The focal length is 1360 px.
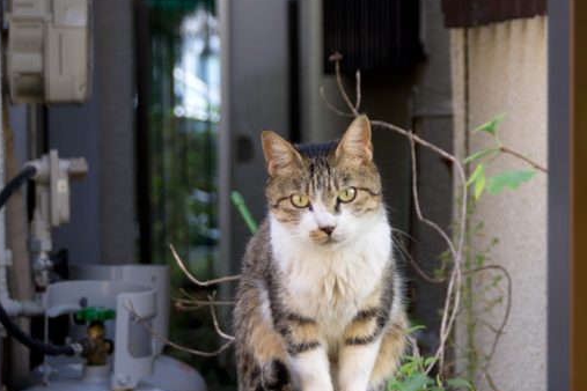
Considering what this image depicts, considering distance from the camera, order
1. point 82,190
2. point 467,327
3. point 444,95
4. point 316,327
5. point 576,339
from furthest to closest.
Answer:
point 82,190 > point 444,95 > point 467,327 > point 316,327 > point 576,339

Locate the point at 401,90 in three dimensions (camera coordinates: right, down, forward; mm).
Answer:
(508, -495, 6412)

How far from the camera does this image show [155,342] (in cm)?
499

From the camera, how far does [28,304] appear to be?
452 centimetres

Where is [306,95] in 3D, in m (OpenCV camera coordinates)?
(0.10, -0.76, 10.28)

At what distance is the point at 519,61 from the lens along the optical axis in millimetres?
4007

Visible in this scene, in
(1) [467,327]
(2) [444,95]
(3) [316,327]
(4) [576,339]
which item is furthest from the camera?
(2) [444,95]

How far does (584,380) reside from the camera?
47.3 inches

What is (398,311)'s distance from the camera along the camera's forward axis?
3.10 m

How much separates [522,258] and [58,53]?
1.64m

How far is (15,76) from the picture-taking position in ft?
14.7

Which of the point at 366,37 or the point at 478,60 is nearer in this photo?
the point at 478,60

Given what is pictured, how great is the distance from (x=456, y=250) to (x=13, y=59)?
6.25 feet

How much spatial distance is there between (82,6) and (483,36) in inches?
51.9

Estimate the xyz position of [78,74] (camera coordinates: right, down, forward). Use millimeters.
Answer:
(-706, -397, 4498)

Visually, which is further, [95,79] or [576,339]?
[95,79]

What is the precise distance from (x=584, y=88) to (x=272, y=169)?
78.0 inches

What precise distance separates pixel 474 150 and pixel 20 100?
152 centimetres

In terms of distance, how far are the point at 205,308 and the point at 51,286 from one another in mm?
5340

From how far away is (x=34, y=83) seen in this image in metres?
4.51

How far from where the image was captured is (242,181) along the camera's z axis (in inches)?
386

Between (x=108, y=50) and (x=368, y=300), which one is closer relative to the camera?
(x=368, y=300)

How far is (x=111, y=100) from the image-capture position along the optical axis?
6.92m
